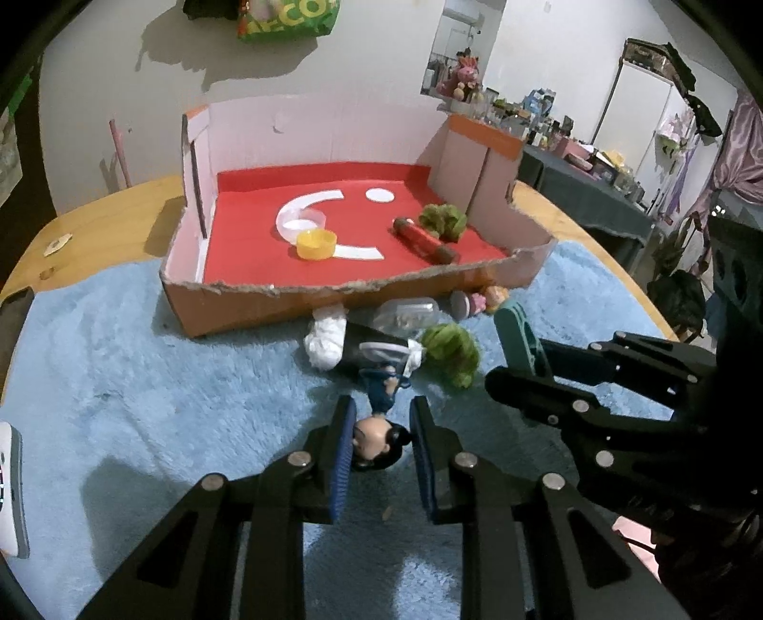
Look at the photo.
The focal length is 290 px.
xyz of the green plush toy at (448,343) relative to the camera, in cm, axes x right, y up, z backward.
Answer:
(3.6, -0.7, -15.3)
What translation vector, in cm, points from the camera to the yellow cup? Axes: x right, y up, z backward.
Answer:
(-4.8, 6.3, -20.3)
